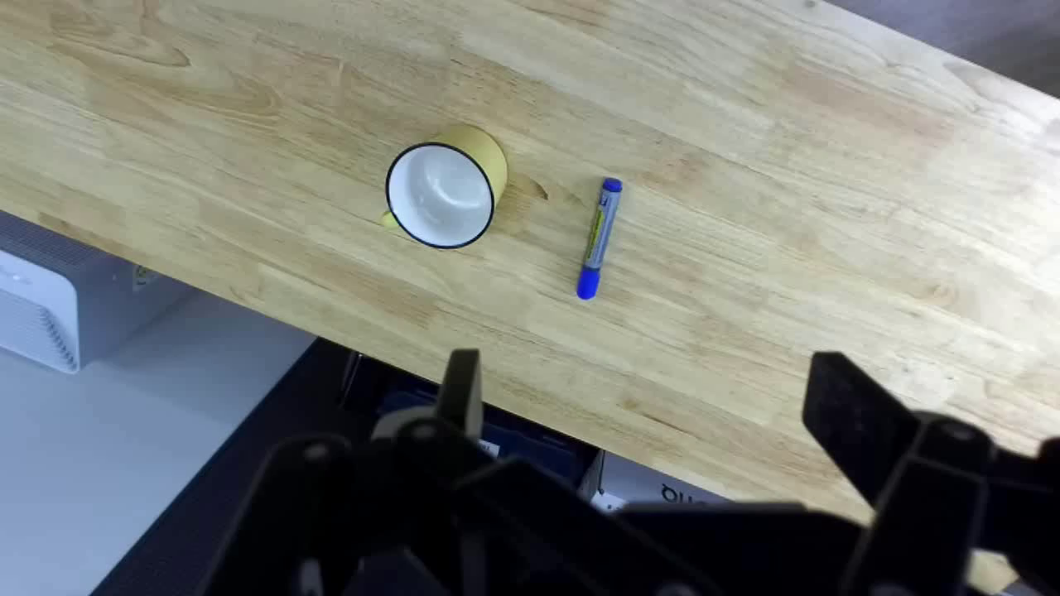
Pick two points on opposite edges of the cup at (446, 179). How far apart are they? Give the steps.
Actual size ≈ 11.6 cm
Edges: (421, 242), (468, 125)
Apparent size = √((468 - 421)² + (242 - 125)²) = 126 px
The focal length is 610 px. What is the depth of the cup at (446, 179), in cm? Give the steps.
Depth = focal length × actual size / apparent size = 610 × 11.6 / 126 = 56.2 cm
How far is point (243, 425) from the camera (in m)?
1.230
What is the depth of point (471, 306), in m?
0.677
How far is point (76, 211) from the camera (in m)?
0.708
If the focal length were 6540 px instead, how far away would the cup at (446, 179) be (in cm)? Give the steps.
Depth = focal length × actual size / apparent size = 6540 × 11.6 / 126 = 602.1 cm
